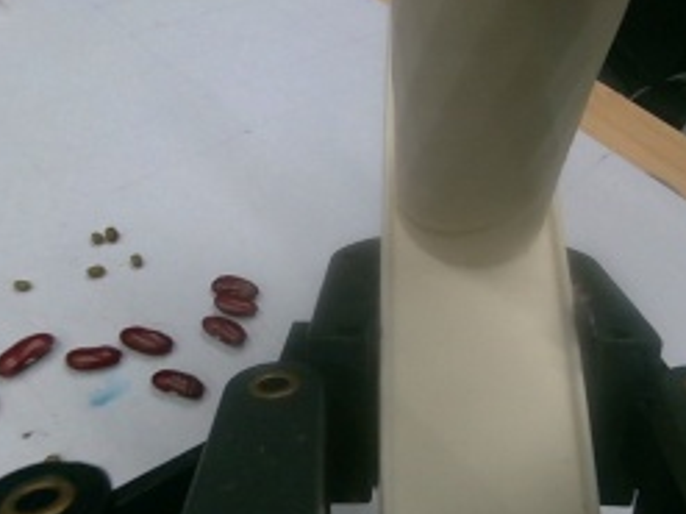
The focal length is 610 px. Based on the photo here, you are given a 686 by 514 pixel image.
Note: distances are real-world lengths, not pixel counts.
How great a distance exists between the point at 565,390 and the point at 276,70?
0.274 m

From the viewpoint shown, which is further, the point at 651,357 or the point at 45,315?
the point at 45,315

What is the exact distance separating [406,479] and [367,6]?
0.356 meters

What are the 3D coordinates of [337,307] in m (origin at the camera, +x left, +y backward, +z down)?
(0.000, -0.088, 0.007)

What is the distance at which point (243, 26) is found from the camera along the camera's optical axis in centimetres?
34.1

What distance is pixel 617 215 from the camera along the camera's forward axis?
28.5cm

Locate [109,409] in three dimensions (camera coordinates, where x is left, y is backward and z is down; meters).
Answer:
(0.069, -0.189, 0.046)

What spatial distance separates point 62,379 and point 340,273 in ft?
0.436

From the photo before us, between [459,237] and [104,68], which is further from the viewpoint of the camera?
[104,68]

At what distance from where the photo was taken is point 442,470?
73mm

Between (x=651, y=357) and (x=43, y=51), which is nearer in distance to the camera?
(x=651, y=357)

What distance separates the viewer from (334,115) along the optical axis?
30.2cm

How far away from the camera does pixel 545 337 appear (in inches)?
3.24

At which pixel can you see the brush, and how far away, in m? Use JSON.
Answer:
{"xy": [490, 220], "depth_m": 0.091}

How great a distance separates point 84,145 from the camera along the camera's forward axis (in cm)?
26.3

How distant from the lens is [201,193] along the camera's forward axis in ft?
0.834

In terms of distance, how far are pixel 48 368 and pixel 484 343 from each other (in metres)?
0.159

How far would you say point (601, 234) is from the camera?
0.273m
